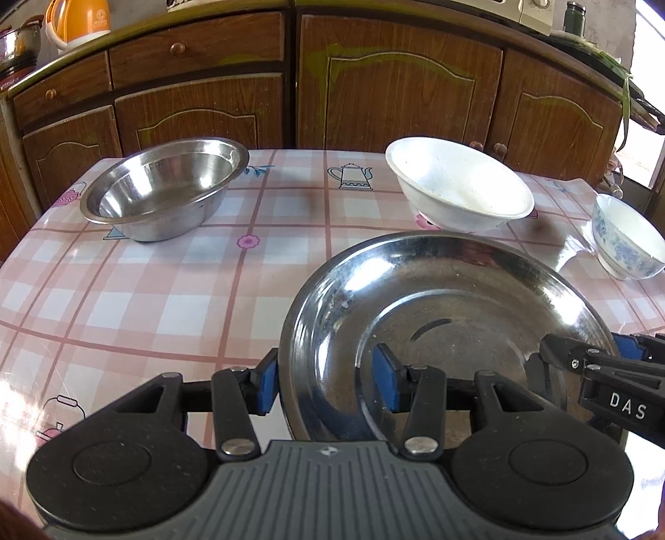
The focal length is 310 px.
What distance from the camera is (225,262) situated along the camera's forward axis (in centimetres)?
22.9

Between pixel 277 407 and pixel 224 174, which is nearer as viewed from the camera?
pixel 277 407

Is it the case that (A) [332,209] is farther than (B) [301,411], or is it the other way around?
(A) [332,209]

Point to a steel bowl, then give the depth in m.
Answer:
(162, 187), 0.284 m

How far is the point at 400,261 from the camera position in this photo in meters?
0.20

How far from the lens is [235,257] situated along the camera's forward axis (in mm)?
234

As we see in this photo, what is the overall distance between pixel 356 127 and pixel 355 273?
0.43 m

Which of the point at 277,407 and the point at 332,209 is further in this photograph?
the point at 332,209

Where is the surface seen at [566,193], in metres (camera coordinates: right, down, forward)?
(0.380, -0.145, 0.379)

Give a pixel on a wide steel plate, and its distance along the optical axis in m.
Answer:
[437,290], 0.198 m

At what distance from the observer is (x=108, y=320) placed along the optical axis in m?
0.18

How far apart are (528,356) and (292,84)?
54.5 centimetres

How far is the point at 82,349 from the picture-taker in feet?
0.53

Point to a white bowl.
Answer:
(457, 182)

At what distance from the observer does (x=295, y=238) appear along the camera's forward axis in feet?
0.83

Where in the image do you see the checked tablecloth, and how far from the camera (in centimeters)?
(124, 299), 19.6 centimeters

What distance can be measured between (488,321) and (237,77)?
0.55m

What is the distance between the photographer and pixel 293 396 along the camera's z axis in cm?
11.8

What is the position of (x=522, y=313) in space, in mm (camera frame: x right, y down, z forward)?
(132, 21, 184)

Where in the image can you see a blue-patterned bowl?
(627, 236)

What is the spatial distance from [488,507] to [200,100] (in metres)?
0.64

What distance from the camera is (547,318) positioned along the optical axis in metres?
0.17
